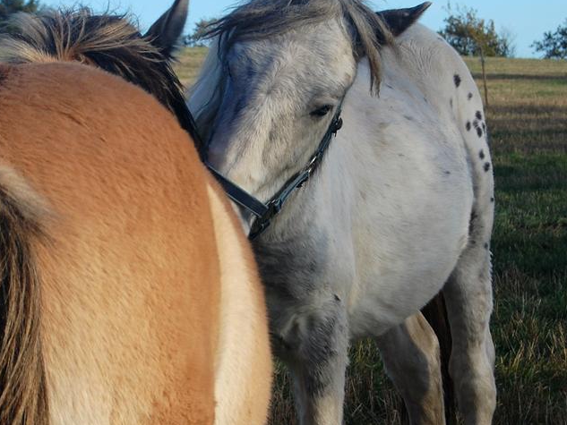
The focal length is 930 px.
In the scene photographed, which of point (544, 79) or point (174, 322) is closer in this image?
point (174, 322)

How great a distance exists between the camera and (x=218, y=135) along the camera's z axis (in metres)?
2.86

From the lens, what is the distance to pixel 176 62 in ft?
9.25

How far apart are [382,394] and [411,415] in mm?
742

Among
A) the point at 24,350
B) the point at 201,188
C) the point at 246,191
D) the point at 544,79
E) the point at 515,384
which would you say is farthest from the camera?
the point at 544,79

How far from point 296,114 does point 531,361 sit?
297cm

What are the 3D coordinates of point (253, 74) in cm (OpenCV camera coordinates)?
(-10, -44, 297)

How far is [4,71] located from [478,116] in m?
3.34

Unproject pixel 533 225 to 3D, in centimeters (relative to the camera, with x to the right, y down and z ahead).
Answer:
(234, 12, 897)

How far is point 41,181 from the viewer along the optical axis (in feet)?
4.80

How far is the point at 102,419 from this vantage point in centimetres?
146

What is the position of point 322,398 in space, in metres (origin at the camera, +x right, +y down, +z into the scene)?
(0.13, 0.62, 3.14)

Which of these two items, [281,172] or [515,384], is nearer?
[281,172]

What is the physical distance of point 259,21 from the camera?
3103mm

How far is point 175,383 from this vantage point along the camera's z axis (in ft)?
5.15

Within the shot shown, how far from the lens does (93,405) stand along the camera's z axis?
1449 mm

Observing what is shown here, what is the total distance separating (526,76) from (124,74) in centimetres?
3897

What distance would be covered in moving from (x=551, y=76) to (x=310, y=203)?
38.0m

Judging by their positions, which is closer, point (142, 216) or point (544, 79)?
point (142, 216)

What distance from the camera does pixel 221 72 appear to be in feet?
10.3

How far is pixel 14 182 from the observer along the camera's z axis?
142 centimetres

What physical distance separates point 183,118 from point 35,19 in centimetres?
49

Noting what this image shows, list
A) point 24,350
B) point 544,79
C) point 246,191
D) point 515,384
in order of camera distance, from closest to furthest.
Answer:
point 24,350, point 246,191, point 515,384, point 544,79
